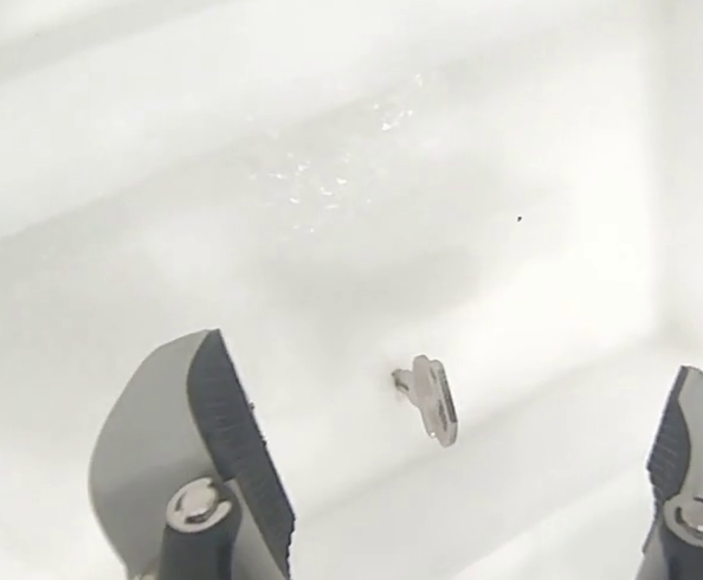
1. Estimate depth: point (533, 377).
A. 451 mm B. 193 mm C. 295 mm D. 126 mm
B
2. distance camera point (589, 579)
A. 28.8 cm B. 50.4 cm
A
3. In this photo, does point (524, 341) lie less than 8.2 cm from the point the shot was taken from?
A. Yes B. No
B
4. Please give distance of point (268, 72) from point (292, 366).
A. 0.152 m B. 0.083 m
B
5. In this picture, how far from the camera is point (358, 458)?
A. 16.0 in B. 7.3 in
B
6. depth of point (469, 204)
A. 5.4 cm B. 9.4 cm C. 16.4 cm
C
